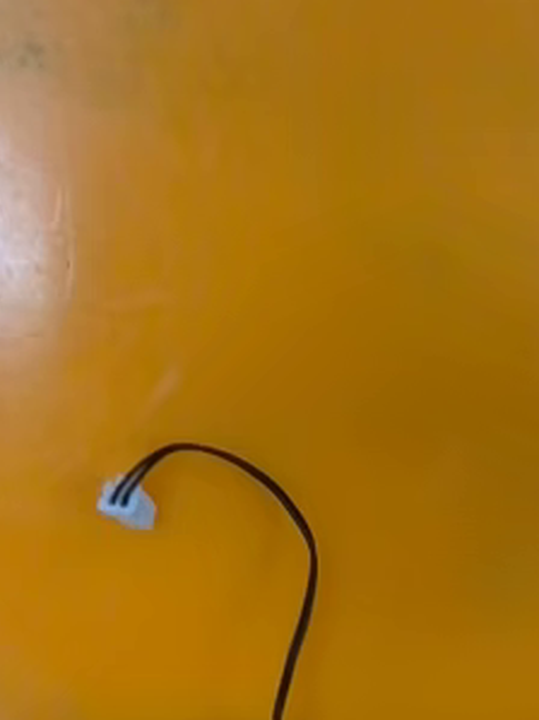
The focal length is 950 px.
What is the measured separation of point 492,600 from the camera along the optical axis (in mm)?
149

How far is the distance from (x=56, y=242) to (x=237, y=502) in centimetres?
4.7

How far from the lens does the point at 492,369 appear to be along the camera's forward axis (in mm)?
146

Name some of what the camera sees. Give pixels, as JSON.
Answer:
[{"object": "thin black cable", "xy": [309, 593]}]

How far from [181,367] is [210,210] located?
23mm

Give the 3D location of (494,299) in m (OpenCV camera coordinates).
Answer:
(0.033, -0.009, 0.146)

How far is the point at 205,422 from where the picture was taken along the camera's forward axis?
142 millimetres

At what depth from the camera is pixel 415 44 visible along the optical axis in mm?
142

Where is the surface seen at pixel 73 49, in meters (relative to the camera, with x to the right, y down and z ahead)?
(-0.028, -0.043, 0.137)

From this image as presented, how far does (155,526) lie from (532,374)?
62 millimetres

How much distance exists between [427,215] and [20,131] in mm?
60

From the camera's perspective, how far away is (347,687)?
14.7cm

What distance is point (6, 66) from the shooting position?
0.136 metres

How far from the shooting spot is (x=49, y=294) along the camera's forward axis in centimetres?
13.8

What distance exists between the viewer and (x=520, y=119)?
14.4cm
